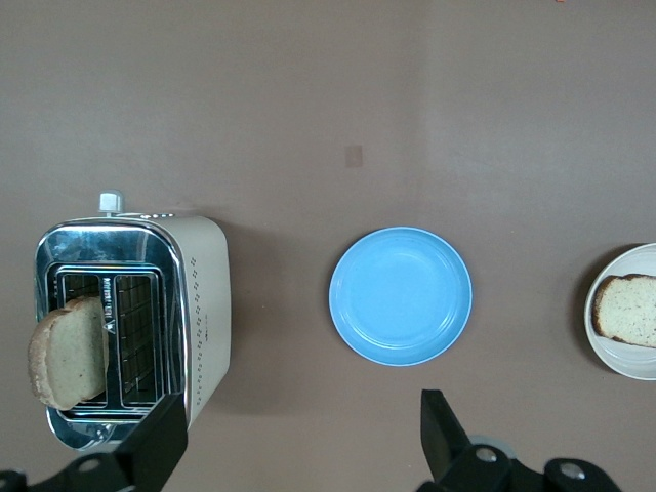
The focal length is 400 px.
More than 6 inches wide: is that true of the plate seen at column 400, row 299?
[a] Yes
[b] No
a
